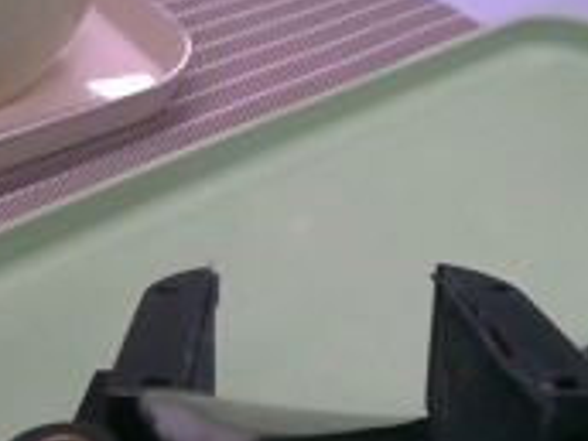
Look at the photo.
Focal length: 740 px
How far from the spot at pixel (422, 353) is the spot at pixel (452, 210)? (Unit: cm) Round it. ~6 cm.
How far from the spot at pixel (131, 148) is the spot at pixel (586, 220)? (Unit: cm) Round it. ~15 cm.
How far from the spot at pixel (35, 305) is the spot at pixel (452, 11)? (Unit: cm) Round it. ~24 cm.
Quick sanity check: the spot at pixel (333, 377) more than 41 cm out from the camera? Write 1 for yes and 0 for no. 0
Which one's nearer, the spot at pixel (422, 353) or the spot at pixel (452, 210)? The spot at pixel (422, 353).
